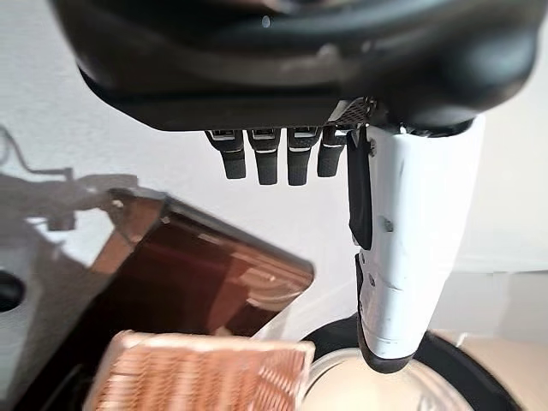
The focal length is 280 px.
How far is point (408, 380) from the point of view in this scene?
15.90 inches

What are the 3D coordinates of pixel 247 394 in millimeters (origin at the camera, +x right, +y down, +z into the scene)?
(-46, 257, 371)

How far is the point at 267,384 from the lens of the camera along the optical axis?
366 mm

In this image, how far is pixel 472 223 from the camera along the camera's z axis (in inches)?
62.89

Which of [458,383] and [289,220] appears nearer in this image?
[458,383]

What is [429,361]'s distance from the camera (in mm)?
469

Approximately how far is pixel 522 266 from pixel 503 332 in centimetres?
65.3

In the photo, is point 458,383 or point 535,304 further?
point 535,304

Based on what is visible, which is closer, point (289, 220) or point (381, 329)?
point (381, 329)

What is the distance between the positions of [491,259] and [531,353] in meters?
0.804

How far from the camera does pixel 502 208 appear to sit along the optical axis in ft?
4.894

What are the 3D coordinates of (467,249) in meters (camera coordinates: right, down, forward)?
(1.082, 0.276, 1.618)

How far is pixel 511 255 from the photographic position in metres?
1.463

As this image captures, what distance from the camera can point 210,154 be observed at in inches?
30.54

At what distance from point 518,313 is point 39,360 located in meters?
1.515

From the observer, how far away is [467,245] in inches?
63.53

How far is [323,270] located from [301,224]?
20.6cm

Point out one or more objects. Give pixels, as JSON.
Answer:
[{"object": "box", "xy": [197, 282]}]
